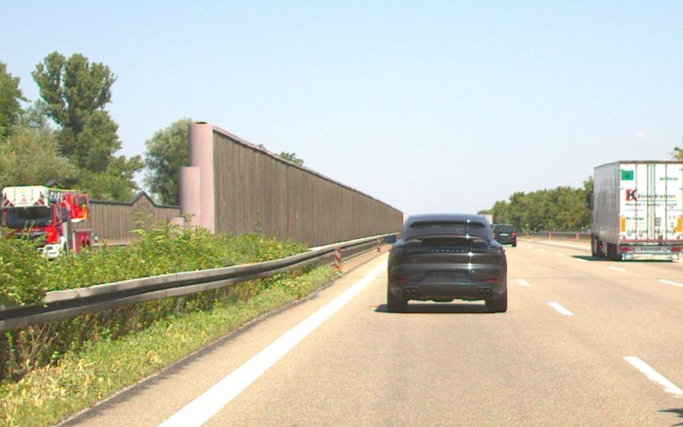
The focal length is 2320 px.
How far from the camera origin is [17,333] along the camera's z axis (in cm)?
2133

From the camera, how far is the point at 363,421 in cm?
1748

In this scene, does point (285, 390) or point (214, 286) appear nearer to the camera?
point (285, 390)

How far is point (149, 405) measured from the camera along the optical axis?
18.7m

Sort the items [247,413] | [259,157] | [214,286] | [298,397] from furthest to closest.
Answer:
[259,157] → [214,286] → [298,397] → [247,413]

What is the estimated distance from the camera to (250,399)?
64.6 ft

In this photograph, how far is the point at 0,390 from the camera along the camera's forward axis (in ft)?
63.1

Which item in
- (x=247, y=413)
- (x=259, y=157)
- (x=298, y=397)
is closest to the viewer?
(x=247, y=413)

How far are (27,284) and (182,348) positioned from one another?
5.14 m

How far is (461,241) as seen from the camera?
118 ft

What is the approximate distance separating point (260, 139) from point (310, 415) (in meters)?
38.0

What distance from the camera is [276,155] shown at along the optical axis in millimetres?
60502

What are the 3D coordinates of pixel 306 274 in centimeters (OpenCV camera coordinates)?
(-73, 128, 4926)

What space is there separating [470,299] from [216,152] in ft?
42.7

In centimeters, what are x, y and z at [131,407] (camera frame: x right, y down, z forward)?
(-168, 154, 1863)

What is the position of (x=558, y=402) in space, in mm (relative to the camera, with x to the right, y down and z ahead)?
(1827, 1584, 19531)

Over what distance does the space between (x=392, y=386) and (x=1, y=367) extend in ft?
11.7

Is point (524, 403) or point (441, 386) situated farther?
point (441, 386)

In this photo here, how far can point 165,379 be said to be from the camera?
21.7 metres

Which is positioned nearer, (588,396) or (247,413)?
(247,413)

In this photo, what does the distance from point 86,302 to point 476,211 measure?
48.4 ft

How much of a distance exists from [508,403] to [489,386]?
1.81m

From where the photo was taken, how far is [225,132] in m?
48.1
